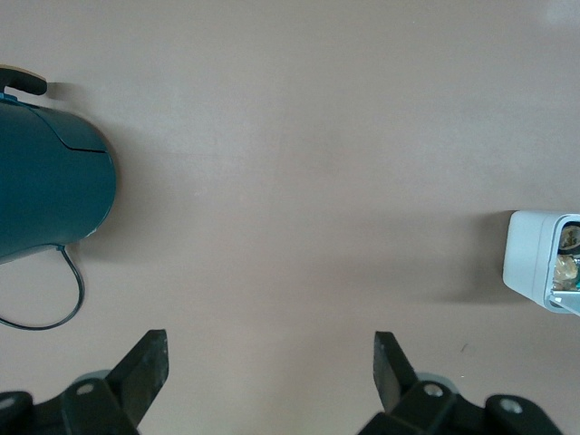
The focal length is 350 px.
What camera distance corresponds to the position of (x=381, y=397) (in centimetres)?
15.0

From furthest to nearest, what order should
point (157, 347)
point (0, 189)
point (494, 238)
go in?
1. point (494, 238)
2. point (0, 189)
3. point (157, 347)

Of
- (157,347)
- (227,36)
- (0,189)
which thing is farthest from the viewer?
(227,36)

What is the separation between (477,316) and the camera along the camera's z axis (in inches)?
25.43

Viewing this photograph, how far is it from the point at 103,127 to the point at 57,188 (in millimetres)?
180

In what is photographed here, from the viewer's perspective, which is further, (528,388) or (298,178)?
(528,388)

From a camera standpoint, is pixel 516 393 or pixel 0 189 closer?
pixel 0 189

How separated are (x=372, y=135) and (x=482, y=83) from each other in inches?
8.18

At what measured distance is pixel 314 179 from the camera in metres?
0.61

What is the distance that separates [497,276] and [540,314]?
0.11 meters

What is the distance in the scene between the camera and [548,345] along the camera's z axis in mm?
654

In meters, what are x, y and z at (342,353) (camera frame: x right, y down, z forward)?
(0.092, 0.247, 0.653)

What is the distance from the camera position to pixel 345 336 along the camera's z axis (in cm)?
64.9

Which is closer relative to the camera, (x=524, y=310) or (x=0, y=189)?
(x=0, y=189)

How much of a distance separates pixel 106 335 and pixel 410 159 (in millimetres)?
638

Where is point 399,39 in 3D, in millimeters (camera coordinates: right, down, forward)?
(179, -306, 587)

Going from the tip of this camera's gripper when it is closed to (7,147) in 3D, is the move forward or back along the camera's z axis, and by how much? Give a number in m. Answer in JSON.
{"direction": "forward", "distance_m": 0.226}

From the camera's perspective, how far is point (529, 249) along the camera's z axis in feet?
1.82

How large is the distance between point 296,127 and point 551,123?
0.44 m

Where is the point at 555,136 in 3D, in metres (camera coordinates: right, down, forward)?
(0.458, -0.148, 0.608)

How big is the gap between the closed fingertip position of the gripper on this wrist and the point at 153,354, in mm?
53

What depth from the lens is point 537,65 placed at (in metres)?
0.59

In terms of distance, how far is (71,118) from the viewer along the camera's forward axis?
565 mm

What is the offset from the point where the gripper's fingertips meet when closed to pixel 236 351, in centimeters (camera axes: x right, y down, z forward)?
(-9.5, 17.9, 48.6)

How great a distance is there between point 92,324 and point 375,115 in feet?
2.08

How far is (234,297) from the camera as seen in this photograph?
25.15 inches

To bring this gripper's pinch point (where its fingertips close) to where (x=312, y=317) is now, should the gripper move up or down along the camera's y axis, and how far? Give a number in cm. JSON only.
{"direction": "down", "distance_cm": 11.4}
